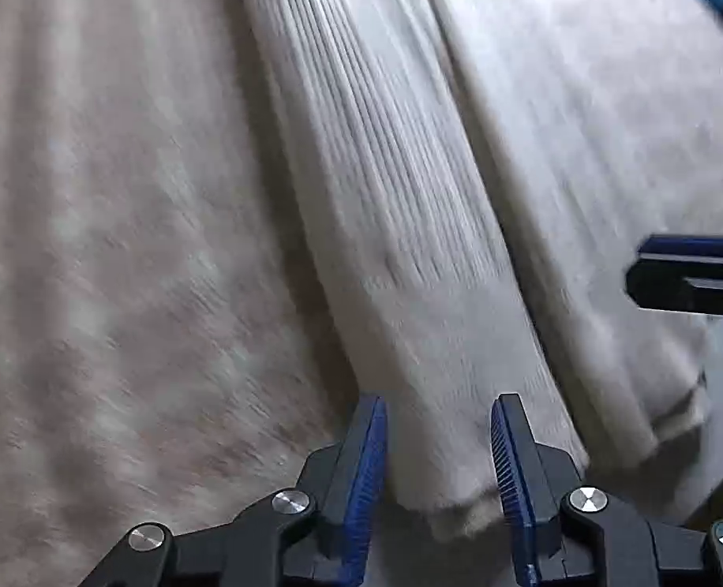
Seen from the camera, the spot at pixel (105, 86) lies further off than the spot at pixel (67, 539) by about 57 mm.
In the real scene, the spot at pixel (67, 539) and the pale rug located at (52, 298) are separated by 88 mm, point to point.
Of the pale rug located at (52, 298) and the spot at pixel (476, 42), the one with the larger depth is the spot at pixel (476, 42).
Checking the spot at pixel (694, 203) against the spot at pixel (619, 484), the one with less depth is the spot at pixel (619, 484).
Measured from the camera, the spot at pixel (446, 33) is 229 mm away.
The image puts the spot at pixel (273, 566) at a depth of 67 mm.
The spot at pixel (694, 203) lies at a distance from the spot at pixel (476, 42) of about 154 mm.
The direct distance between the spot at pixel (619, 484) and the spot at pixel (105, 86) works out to 291 mm.
